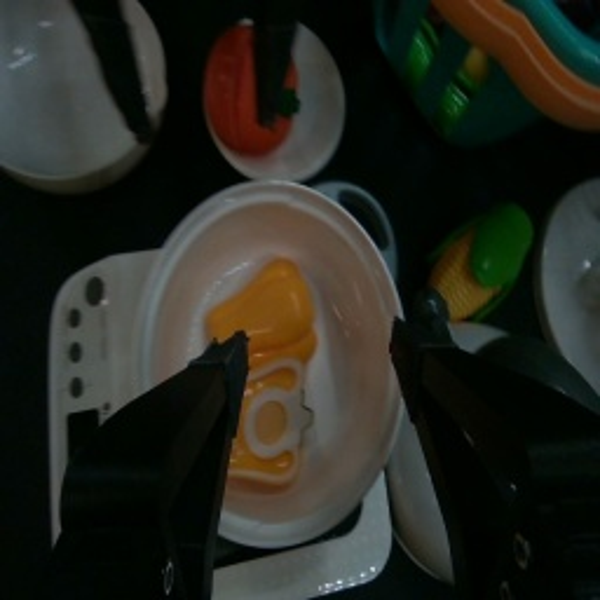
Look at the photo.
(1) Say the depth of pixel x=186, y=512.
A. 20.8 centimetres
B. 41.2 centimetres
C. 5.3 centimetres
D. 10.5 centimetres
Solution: D
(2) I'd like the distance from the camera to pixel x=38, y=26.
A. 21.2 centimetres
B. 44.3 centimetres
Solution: A
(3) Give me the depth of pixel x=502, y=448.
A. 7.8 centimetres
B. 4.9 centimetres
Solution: A
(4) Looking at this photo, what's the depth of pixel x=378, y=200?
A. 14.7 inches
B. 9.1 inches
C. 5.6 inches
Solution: B
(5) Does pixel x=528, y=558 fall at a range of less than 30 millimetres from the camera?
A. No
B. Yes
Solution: A
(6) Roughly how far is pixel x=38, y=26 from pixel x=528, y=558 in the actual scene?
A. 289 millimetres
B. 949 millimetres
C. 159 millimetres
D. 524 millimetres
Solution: A
